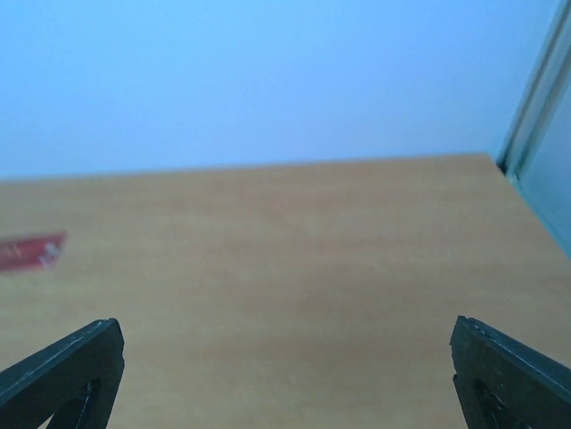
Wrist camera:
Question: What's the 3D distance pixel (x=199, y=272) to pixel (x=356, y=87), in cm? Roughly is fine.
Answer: 28 centimetres

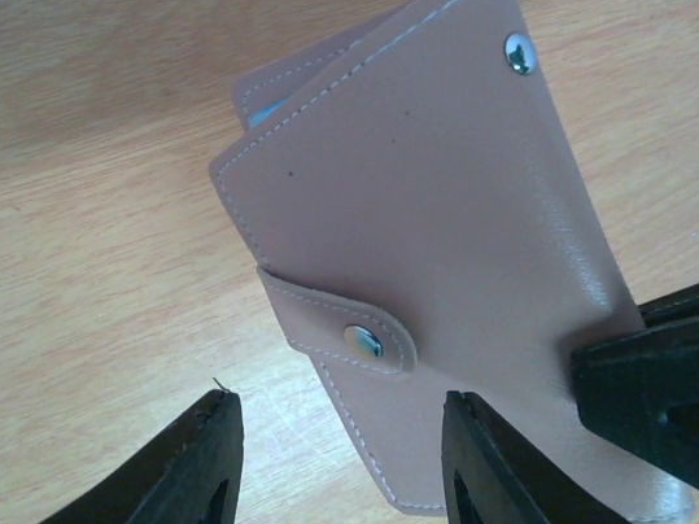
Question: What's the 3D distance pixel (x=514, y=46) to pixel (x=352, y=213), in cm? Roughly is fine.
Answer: 4 centimetres

